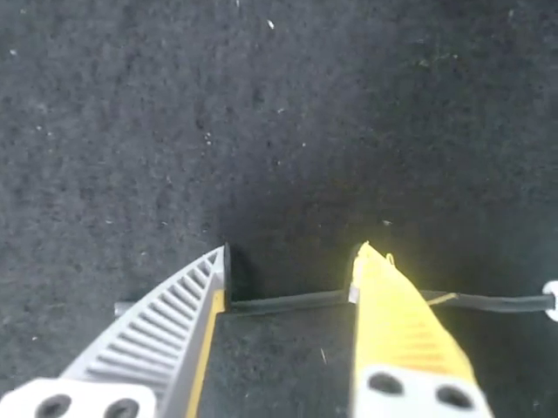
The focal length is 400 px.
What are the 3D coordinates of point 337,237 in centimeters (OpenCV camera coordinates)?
(2.2, 1.1, 12.5)

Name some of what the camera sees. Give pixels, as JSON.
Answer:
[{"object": "thin black cable", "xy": [288, 301]}]

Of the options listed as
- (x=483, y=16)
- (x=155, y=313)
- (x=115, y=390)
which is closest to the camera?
(x=115, y=390)

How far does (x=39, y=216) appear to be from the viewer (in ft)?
0.388

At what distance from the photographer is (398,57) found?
0.116 m

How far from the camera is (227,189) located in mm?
120

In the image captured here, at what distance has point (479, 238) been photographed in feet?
0.420

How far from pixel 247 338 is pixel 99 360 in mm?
58

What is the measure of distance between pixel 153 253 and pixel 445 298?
0.310ft

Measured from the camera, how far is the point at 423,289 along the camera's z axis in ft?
0.427

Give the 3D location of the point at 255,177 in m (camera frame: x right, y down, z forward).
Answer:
(-0.004, -0.008, 0.120)

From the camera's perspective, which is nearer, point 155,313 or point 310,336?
point 155,313

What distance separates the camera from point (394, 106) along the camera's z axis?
119mm

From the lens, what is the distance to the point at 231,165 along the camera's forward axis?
0.119 meters

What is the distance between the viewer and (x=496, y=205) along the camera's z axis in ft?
0.415

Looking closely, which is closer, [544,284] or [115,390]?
[115,390]

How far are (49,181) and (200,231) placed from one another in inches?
1.81
